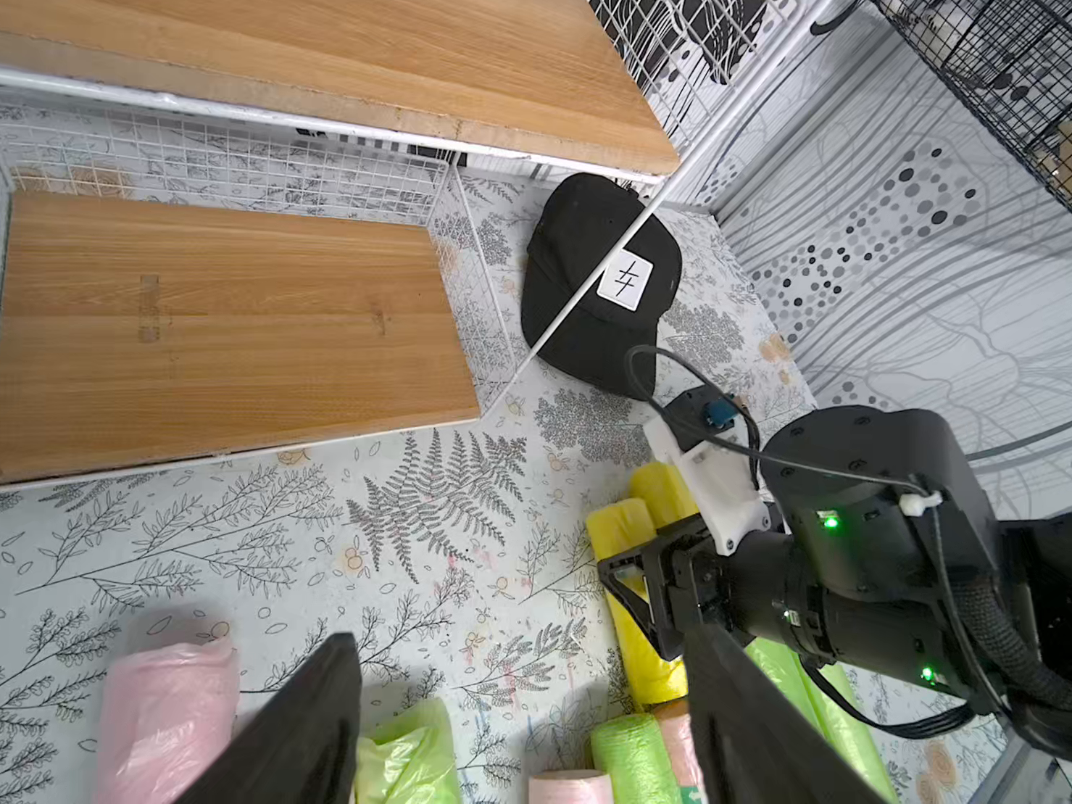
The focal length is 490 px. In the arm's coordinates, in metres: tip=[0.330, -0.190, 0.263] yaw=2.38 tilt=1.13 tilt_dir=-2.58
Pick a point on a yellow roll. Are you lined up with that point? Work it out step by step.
Yellow roll: at (618, 527)
Going straight down, the gripper lands at: (320, 701)
Gap right in the image: about 0.194 m
Gap up in the image: about 0.109 m
Image right, in the arm's axes = (cos(yaw), sin(yaw)) = (cos(2.38), sin(2.38)) = (-0.724, 0.690)
Image up, in the arm's axes = (-sin(yaw), cos(yaw)) = (-0.690, -0.724)
Move = gap right * image right + gap up * image up = 0.194 * (-0.724, 0.690) + 0.109 * (-0.690, -0.724) = (-0.216, 0.055) m
New position = tip + move = (0.330, -0.190) + (-0.216, 0.055) = (0.114, -0.135) m
Distance to move = sqrt((-0.216)^2 + 0.055^2) = 0.223 m
Lined up (within 0.02 m)? 0.223 >= 0.02, so no
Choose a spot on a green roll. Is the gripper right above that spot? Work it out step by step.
Green roll: at (628, 742)
Going straight down, the gripper lands at: (320, 701)
Gap right in the image: about 0.184 m
Gap up in the image: about -0.019 m
Image right, in the arm's axes = (cos(yaw), sin(yaw)) = (cos(2.38), sin(2.38)) = (-0.724, 0.690)
Image up, in the arm's axes = (-sin(yaw), cos(yaw)) = (-0.690, -0.724)
Move = gap right * image right + gap up * image up = 0.184 * (-0.724, 0.690) + (-0.019) * (-0.690, -0.724) = (-0.120, 0.141) m
New position = tip + move = (0.330, -0.190) + (-0.120, 0.141) = (0.210, -0.049) m
Distance to move = sqrt((-0.120)^2 + 0.141^2) = 0.185 m
Lined up (within 0.02 m)? 0.185 >= 0.02, so no
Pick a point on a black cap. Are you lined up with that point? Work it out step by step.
Black cap: at (589, 210)
Going straight down, the gripper lands at: (320, 701)
Gap right in the image: about 0.161 m
Gap up in the image: about 0.387 m
Image right, in the arm's axes = (cos(yaw), sin(yaw)) = (cos(2.38), sin(2.38)) = (-0.724, 0.690)
Image up, in the arm's axes = (-sin(yaw), cos(yaw)) = (-0.690, -0.724)
Move = gap right * image right + gap up * image up = 0.161 * (-0.724, 0.690) + 0.387 * (-0.690, -0.724) = (-0.384, -0.169) m
New position = tip + move = (0.330, -0.190) + (-0.384, -0.169) = (-0.054, -0.359) m
Distance to move = sqrt((-0.384)^2 + (-0.169)^2) = 0.420 m
Lined up (within 0.02 m)? 0.420 >= 0.02, so no
